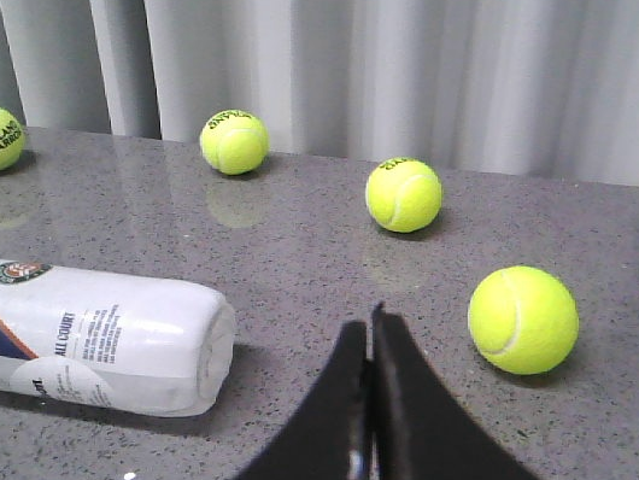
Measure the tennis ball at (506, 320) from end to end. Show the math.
Real size ≈ 6.6 cm
Endpoints: (468, 320), (578, 320)
Apparent size = 578 − 468 = 110 px
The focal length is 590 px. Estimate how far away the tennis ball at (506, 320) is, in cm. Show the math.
Depth = focal length × real size / apparent size = 590 × 6.6 / 110 = 35.4 cm
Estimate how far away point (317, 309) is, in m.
0.433
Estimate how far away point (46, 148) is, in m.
0.674
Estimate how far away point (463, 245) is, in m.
0.519
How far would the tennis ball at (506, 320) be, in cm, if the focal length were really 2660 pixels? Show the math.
Depth = focal length × real size / apparent size = 2660 × 6.6 / 110 = 159.6 cm
